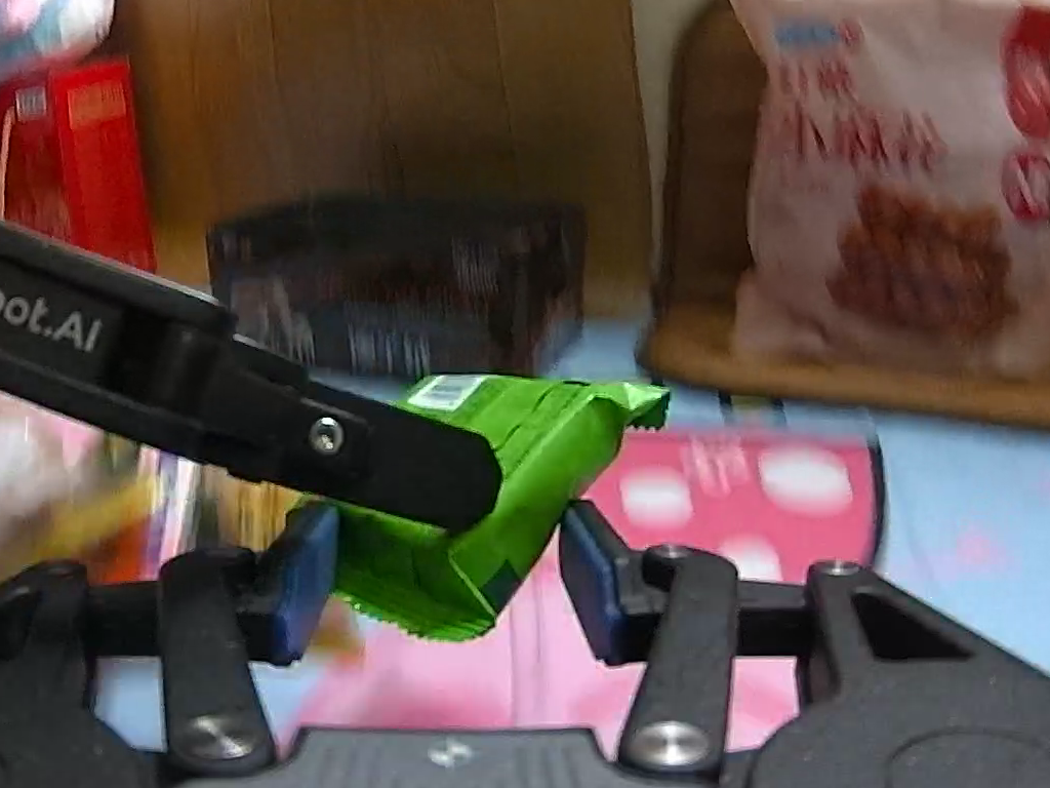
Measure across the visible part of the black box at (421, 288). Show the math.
True span: about 22.1 cm
Edge pixels: (212, 282), (582, 294)
Apparent span = sqrt((582 - 212)^2 + (294 - 282)^2) = 370 px
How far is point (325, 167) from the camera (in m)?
0.576
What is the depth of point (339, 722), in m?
0.200
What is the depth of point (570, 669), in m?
0.215
